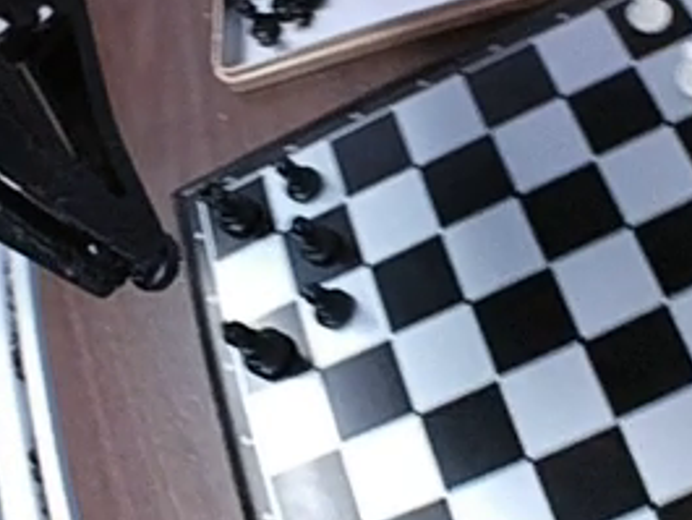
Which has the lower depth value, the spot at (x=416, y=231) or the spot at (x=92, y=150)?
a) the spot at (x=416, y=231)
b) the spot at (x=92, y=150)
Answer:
b) the spot at (x=92, y=150)
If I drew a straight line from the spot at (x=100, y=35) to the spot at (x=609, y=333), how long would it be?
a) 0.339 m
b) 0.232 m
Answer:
a) 0.339 m
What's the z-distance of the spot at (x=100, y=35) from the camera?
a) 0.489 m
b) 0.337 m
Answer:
a) 0.489 m
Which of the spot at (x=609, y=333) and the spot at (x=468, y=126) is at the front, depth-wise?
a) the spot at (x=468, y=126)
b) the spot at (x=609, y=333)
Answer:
b) the spot at (x=609, y=333)
